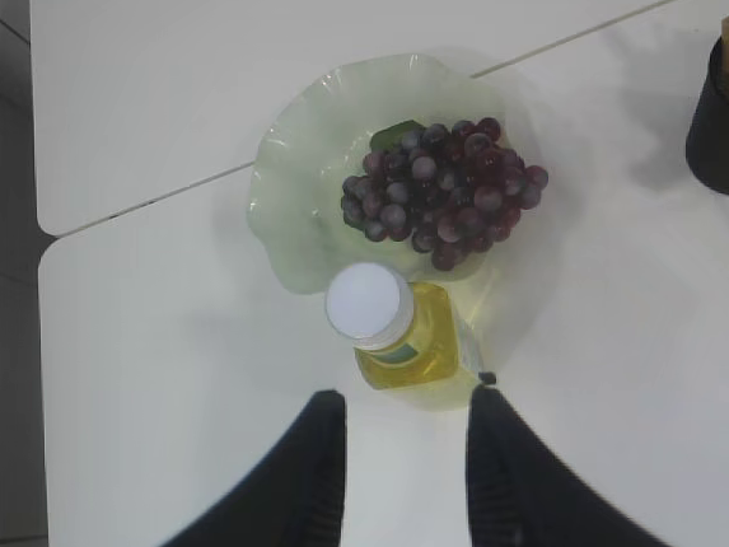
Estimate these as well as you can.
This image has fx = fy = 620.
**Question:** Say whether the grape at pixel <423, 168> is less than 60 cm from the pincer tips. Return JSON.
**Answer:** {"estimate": true}

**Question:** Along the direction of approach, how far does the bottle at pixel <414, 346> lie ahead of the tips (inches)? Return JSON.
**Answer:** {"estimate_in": 7.6}

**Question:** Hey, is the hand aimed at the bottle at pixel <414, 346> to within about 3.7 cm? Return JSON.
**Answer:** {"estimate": false}

